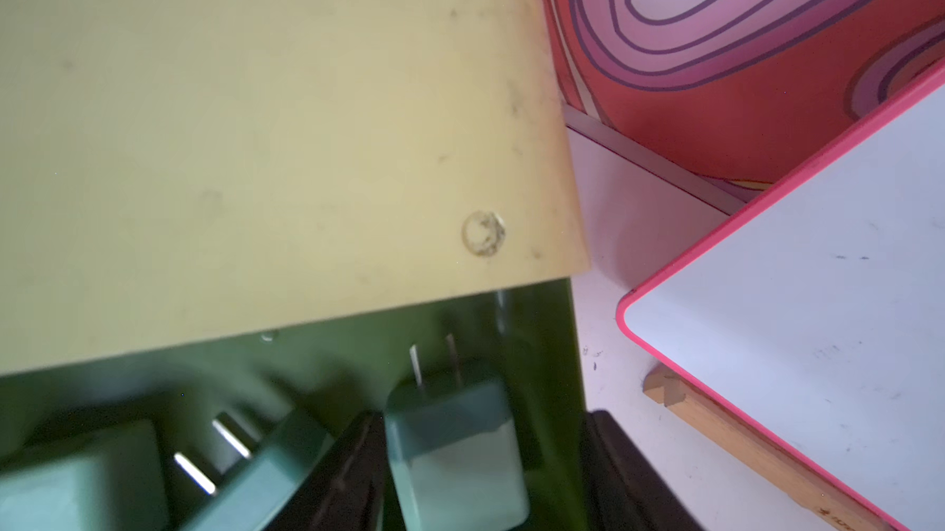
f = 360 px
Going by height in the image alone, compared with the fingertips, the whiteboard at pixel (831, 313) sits higher.
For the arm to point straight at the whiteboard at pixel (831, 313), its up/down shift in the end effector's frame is 4.5 cm down.
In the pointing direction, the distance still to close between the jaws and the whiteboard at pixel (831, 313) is 10.5 cm.
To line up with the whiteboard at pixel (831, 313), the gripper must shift right.
